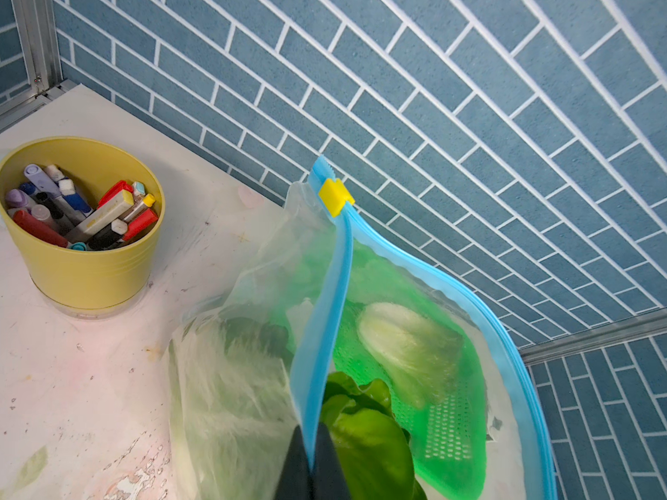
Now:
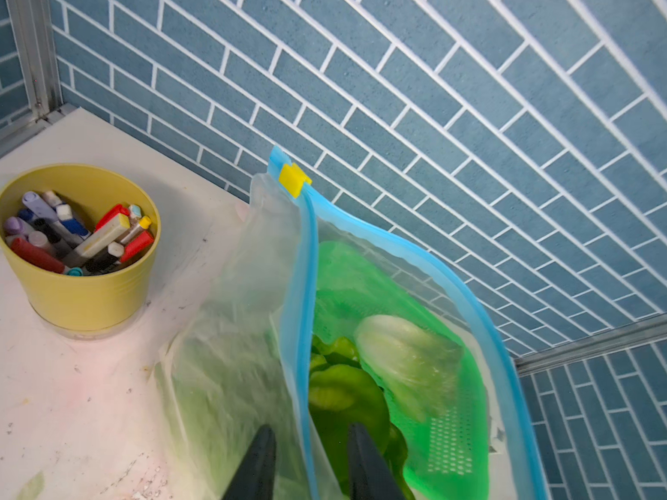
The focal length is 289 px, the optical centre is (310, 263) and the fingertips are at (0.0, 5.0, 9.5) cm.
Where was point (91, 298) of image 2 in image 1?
[93, 275]
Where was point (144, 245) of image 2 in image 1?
[147, 224]
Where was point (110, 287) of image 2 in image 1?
[113, 264]
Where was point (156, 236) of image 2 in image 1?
[160, 215]
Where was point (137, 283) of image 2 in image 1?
[140, 262]
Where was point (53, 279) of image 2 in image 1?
[57, 253]
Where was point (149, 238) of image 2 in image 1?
[153, 216]
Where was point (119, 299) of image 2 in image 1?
[122, 278]
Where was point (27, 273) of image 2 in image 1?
[30, 246]
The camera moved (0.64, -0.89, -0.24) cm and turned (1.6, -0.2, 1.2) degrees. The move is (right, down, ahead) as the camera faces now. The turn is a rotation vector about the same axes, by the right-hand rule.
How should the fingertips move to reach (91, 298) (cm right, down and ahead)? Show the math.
Match in image 1: (93, 275)
Lens distortion: small
Without the rotation = (93, 275) rotated by (-1.6, 0.2, -1.2) degrees = (95, 288)
Disparity in y = 288 - 298 = -10 px
Pixels from centre = 288 - 263 = 25 px
Depth = (focal length × move down - pixels from centre × move ahead) / disparity = (289 × (-0.89) - 25 × (-0.24)) / (-10) = (-257.21 - (-6)) / (-10) = -251.21 / (-10) = 25.1 cm
Right of the camera ≈ -19.1 cm
Down from the camera ≈ 2.8 cm
Offset = (right, down, depth) - fingertips = (-19.1, 2.8, 25.1) - (0.0, 5.0, 9.5) = (-19.1, -2.2, 15.6) cm
Between the fingers? no
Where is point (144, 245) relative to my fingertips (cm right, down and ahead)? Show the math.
Match in image 1: (147, 224)
Lens distortion: small, but non-square pixels can throw off triangulation
Depth by eye ≈ 29.2 cm
Right of the camera = (x - centre x) × depth / focal length = (144 - 310) × 29.2 / 289 = -16.8 cm
Down from the camera = (y - centre y) × depth / focal length = (245 - 263) × 29.2 / 289 = -1.8 cm
Offset = (right, down, depth) - fingertips = (-16.8, -1.8, 29.2) - (0.0, 5.0, 9.5) = (-16.8, -6.8, 19.7) cm
Between the fingers? no
